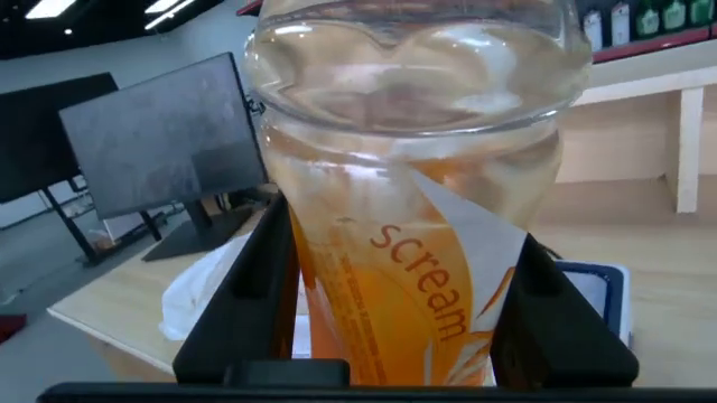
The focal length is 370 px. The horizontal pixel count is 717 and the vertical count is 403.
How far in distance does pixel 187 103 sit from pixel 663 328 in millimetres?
856

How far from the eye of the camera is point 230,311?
76 millimetres

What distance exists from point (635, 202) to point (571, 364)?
56.6cm

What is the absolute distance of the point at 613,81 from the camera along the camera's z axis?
0.44 metres

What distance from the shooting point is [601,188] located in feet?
1.85

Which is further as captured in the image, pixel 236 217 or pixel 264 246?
pixel 236 217

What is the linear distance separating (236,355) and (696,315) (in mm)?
432

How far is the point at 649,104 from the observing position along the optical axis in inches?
19.38

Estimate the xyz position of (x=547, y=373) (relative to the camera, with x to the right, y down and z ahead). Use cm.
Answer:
(3.4, 3.1, 6.5)

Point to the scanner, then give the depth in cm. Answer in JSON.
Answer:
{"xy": [588, 284], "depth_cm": 32.3}

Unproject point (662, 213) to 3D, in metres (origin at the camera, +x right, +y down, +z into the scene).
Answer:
(0.391, 0.016, 0.472)

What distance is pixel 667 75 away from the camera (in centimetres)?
40.5

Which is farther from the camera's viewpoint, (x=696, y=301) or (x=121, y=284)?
(x=121, y=284)

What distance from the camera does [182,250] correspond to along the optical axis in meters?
0.84

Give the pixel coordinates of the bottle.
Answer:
(409, 224)

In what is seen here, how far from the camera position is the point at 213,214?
98.4cm

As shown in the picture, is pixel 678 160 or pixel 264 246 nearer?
pixel 264 246

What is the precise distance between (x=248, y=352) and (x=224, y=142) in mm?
782

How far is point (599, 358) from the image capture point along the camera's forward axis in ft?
0.21
